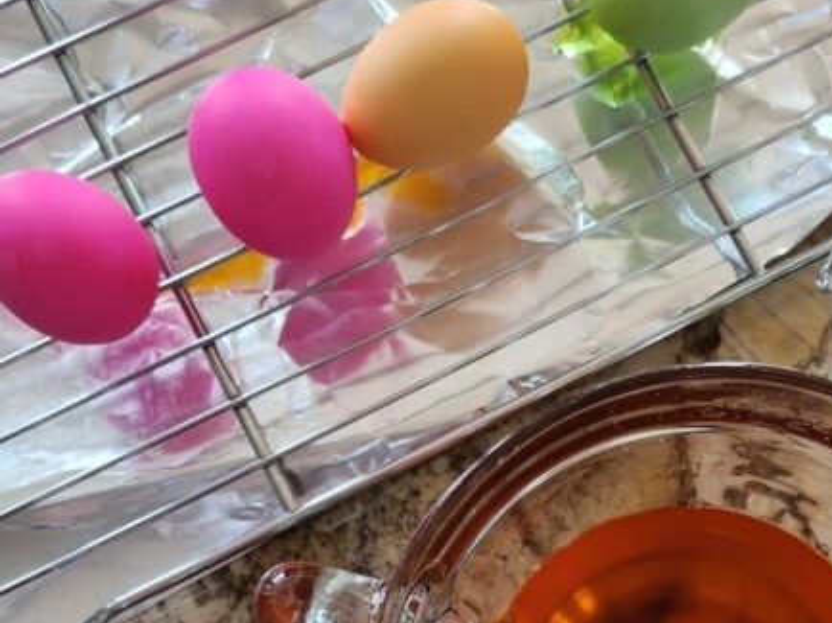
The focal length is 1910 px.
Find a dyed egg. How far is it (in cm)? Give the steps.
Pixel: (273, 161)
Edge pixels: (225, 73), (321, 255)
Size in pixels = sqrt((321 - 225)^2 + (255 - 73)^2) = 206 px
Actual size ≈ 5.4 cm
Distance from the camera = focal length * actual size / size in pixels = 1910 * 5.4 / 206 = 50.1 cm
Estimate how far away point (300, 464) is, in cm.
53.0
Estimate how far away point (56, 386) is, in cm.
53.1
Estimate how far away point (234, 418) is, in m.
0.532
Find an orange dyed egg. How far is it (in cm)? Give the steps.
Pixel: (436, 83)
Edge pixels: (353, 144), (516, 25)
Size in pixels = sqrt((516 - 353)^2 + (144 - 25)^2) = 202 px
Actual size ≈ 5.3 cm
Distance from the camera = focal length * actual size / size in pixels = 1910 * 5.3 / 202 = 50.1 cm
